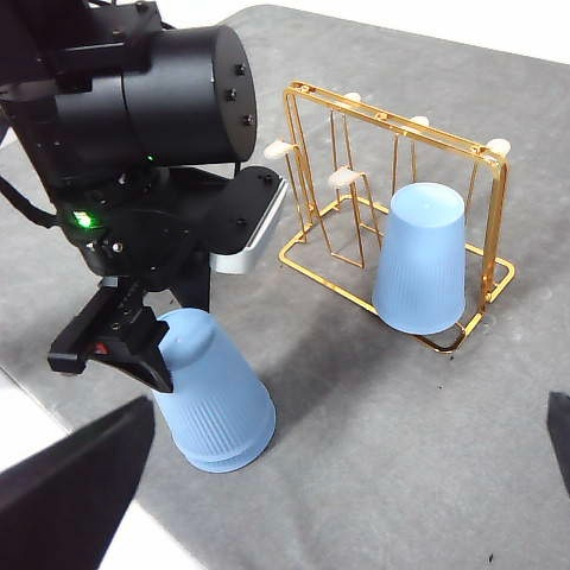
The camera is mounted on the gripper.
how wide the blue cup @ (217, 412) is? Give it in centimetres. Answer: Around 6.9 cm across.
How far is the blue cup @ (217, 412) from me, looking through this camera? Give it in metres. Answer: Close to 0.389 m.
